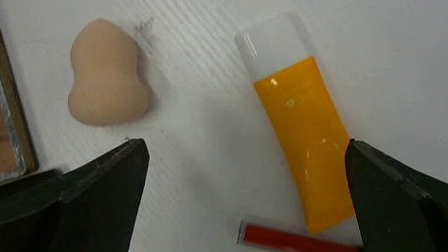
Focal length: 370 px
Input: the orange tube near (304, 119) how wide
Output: 3.5 cm wide.
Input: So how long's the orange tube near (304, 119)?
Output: Around 11.7 cm long.
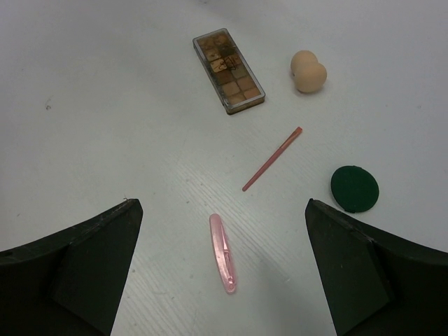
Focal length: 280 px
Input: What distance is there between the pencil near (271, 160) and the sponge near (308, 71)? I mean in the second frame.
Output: Approximately 11.3 cm.
